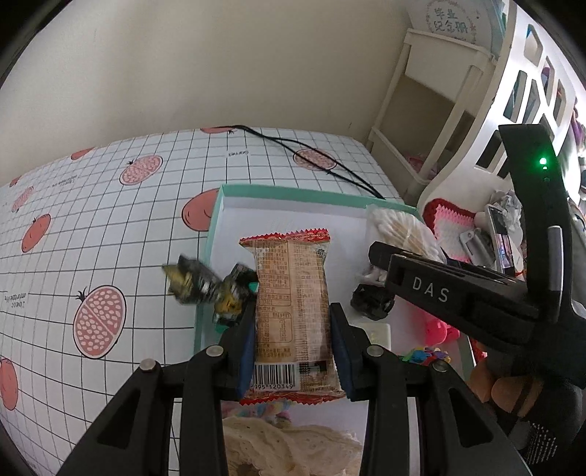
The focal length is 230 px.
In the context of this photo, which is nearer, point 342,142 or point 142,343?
point 142,343

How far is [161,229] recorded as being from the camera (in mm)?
201

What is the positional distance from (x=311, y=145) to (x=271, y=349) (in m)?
0.333

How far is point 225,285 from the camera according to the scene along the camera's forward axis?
0.133m

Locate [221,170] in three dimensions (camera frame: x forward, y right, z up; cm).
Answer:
(26.8, -9.1, 10.6)

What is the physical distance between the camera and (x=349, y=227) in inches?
9.52

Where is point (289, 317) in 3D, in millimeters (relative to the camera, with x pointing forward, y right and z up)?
(104, -1, -31)

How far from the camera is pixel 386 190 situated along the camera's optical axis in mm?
309

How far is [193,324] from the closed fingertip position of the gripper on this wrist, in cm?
8.4

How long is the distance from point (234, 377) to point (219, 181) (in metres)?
0.238

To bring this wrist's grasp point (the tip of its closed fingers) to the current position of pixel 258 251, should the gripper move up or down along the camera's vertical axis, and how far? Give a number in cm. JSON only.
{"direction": "up", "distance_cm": 3.5}

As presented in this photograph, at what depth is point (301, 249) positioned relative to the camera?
12.2cm

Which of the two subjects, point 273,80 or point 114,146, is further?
point 273,80

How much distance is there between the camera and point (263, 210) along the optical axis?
23.2 cm

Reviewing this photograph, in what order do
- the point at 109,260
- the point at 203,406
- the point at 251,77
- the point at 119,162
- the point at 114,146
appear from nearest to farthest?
the point at 203,406
the point at 109,260
the point at 119,162
the point at 114,146
the point at 251,77

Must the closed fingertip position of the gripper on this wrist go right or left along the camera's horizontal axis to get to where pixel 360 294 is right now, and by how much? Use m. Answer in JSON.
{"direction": "right", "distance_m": 0.054}

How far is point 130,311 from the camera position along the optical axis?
14.9 centimetres

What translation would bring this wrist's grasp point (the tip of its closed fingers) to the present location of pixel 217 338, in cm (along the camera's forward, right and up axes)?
(2.0, -5.5, -2.9)

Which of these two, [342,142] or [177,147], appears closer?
[177,147]

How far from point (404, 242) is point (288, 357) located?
130 millimetres

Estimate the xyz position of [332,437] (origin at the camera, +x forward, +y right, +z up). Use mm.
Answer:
(96, 23, -107)

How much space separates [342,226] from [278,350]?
17.3 cm

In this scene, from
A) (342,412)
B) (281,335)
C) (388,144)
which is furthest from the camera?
(388,144)

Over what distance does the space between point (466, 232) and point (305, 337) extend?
13.63 inches

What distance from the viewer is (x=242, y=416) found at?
98mm

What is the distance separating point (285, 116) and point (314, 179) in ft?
0.783

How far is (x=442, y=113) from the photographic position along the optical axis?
1.314ft
